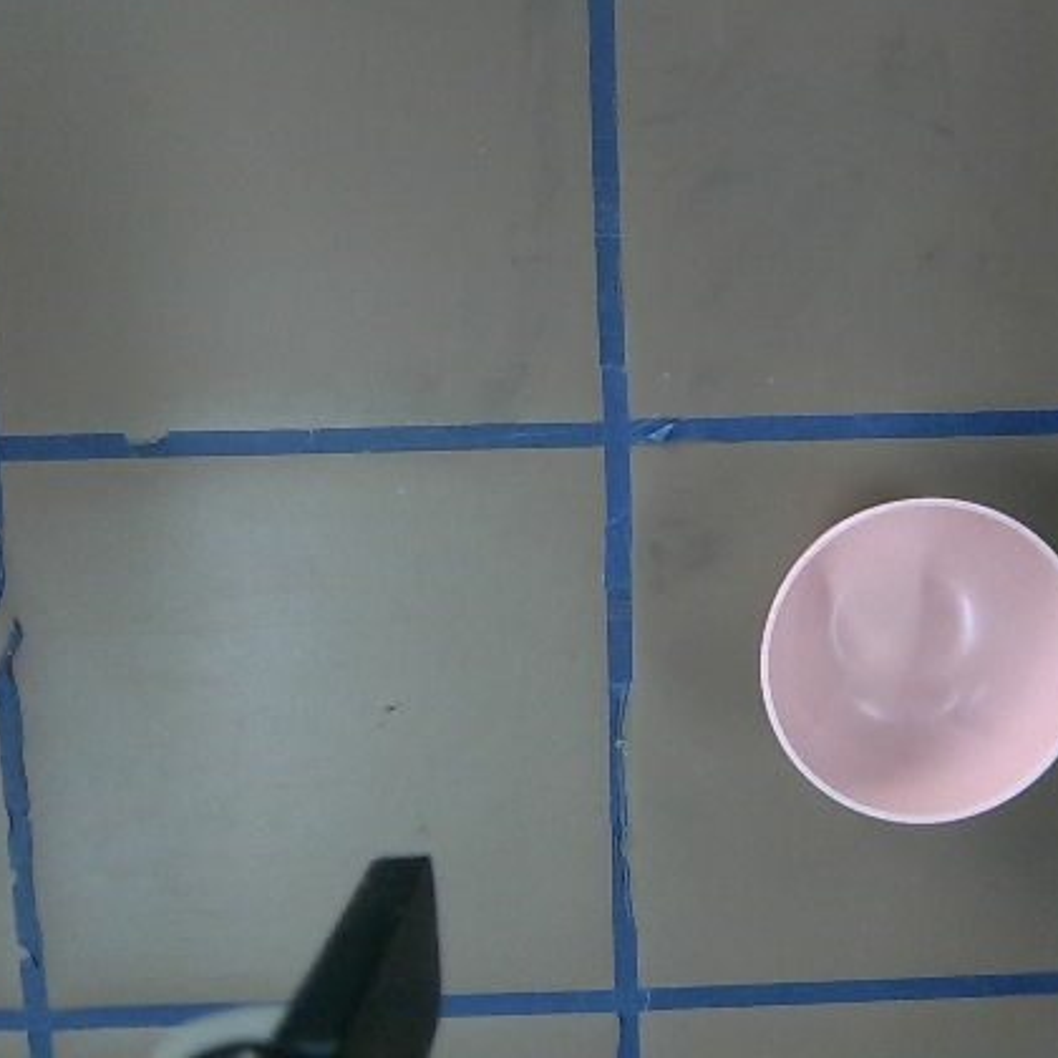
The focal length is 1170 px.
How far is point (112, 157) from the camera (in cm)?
43.6
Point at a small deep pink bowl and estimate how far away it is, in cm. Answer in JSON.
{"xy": [925, 648], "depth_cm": 46.9}
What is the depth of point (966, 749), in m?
0.450
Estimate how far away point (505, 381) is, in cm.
45.2
